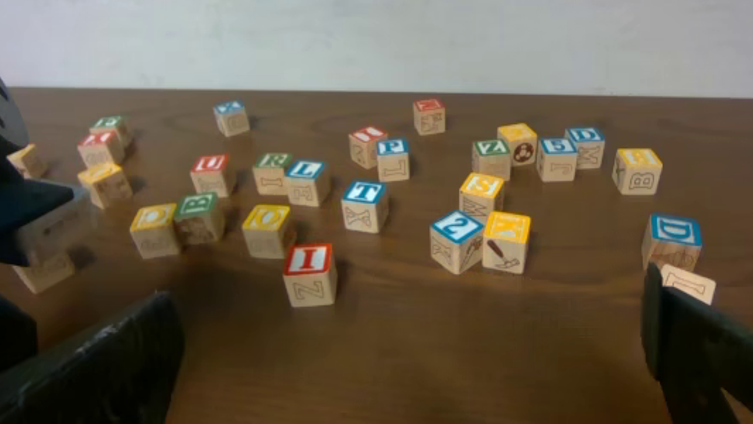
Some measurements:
> Which side of the J-marked block at (673, 240), right or left from the camera's view, can a gripper come in from sideways with no risk of bumping the wooden cube at (311, 274)?
right
> If this photo were mirrored horizontally, would the wooden cube at (311, 274) appear to the left or right of the J-marked block at (673, 240)?
right
